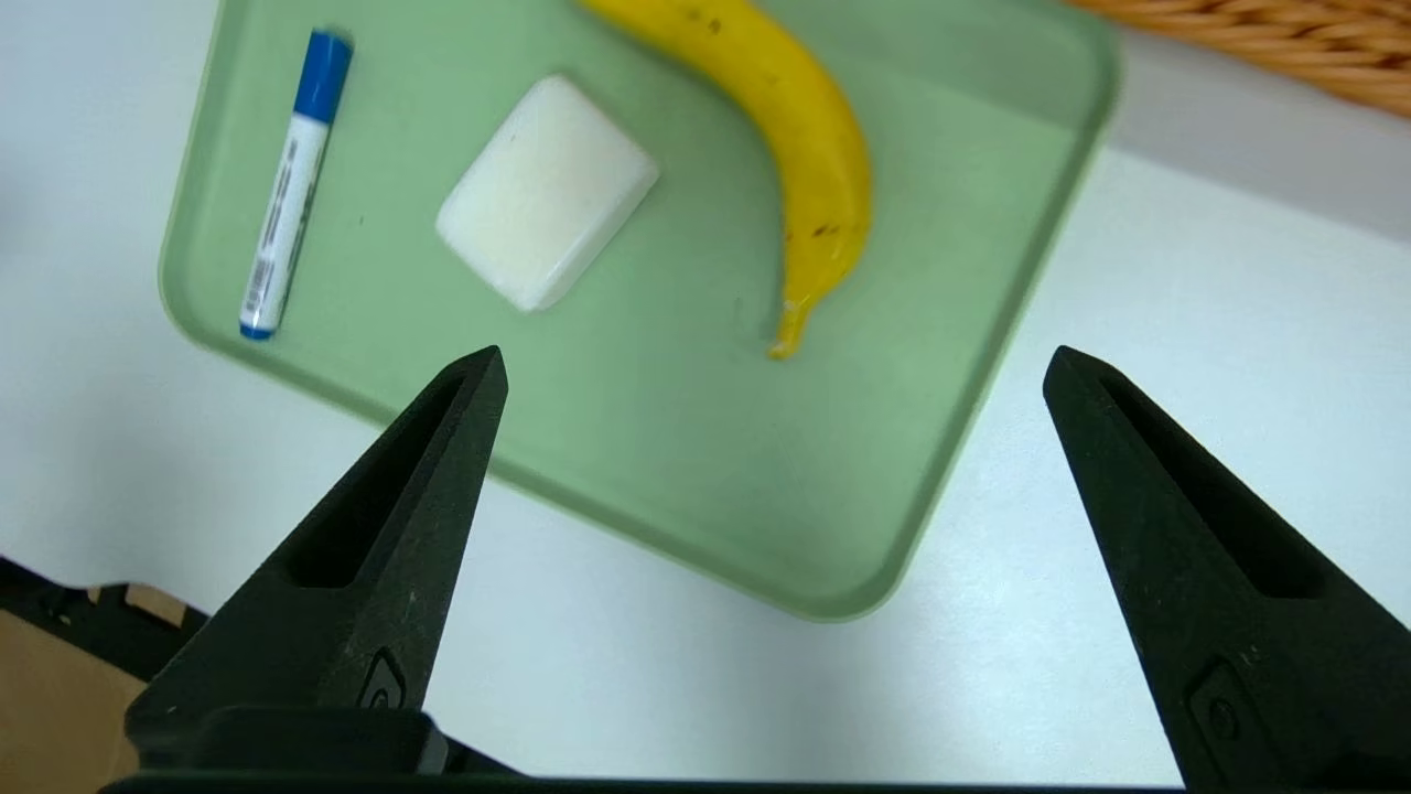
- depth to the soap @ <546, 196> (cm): 29.0
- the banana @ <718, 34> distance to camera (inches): 10.3
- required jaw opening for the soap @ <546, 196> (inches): 3.3
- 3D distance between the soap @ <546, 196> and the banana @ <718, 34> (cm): 9.1
